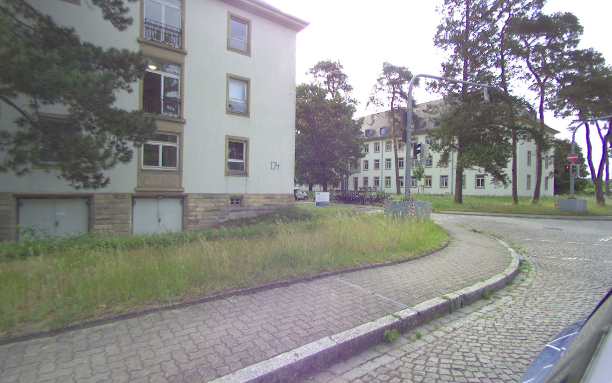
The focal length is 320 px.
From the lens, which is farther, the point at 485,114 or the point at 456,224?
the point at 485,114

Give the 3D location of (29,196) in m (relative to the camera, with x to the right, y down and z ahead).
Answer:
(-11.44, 0.33, 13.28)

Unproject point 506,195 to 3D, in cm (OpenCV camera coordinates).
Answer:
(2543, 95, 3926)

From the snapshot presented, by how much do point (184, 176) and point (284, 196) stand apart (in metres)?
6.48

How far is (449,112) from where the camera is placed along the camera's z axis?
85.0ft

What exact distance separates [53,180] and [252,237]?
35.9 ft

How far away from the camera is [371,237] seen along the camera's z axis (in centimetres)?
700

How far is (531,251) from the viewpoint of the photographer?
884 cm

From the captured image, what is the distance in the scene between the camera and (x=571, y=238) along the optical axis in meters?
10.7

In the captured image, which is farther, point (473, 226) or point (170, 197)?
point (170, 197)

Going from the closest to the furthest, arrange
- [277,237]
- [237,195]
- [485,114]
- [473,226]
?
[277,237], [473,226], [237,195], [485,114]

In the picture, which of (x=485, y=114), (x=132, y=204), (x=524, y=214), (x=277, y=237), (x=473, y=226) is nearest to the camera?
(x=277, y=237)

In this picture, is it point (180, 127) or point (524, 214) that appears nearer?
point (180, 127)

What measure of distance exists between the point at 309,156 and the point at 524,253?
24466 mm

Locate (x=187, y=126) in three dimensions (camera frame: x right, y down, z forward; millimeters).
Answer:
(-6092, -3109, 16806)

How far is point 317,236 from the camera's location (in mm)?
7964

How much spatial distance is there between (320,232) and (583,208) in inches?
909

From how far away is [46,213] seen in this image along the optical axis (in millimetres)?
13600

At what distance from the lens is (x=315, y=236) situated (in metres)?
7.29

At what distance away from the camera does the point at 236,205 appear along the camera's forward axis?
18.8 meters

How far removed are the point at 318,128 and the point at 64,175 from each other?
24.9m

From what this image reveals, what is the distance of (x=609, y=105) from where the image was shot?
2276cm

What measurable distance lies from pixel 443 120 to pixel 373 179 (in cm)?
3729
